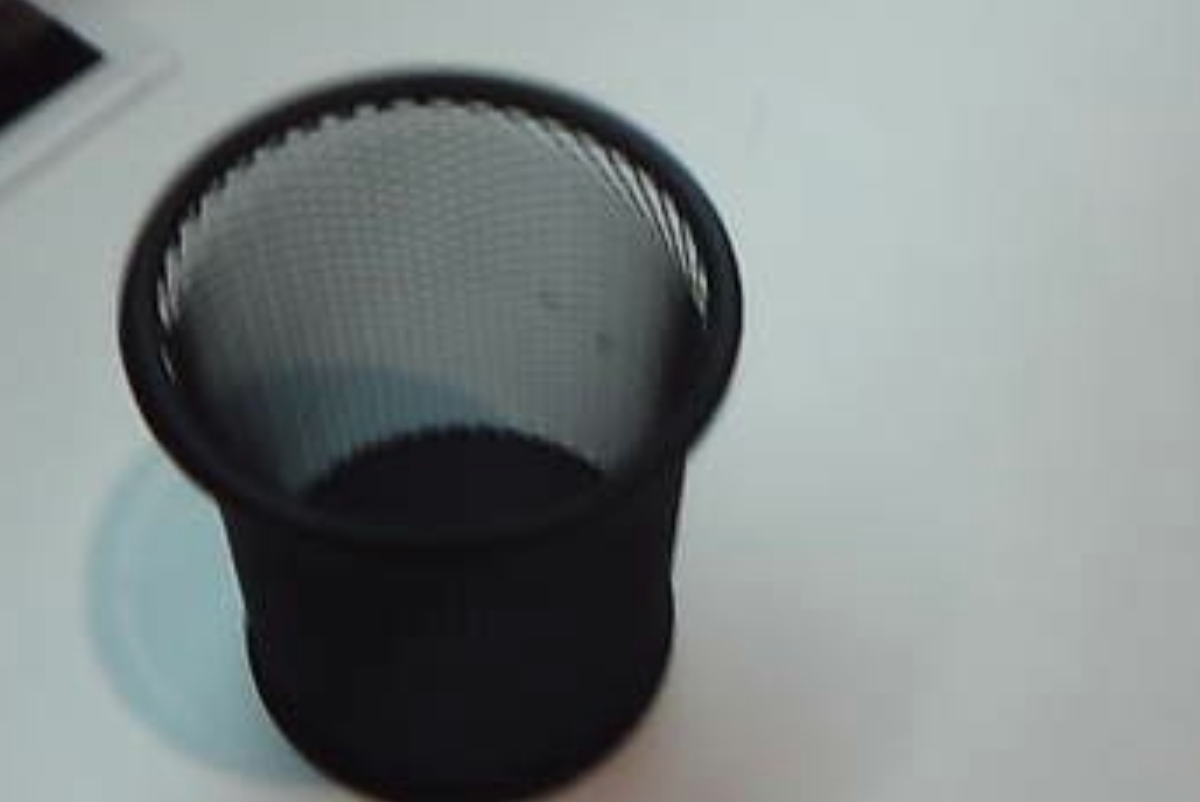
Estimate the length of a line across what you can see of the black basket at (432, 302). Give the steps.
Real size ≈ 12.8 cm
Edge pixels: (335, 90), (611, 745)
Size in the image = √((611 − 335)² + (745 − 90)²) = 711 px
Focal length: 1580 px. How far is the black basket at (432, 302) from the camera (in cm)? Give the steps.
Depth = focal length × real size / size in the image = 1580 × 12.8 / 711 = 28.4 cm
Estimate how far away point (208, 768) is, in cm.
29.5
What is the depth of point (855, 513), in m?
0.33
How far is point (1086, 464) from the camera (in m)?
0.34
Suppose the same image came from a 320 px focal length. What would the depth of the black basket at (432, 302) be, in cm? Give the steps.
Depth = focal length × real size / size in the image = 320 × 12.8 / 711 = 5.8 cm
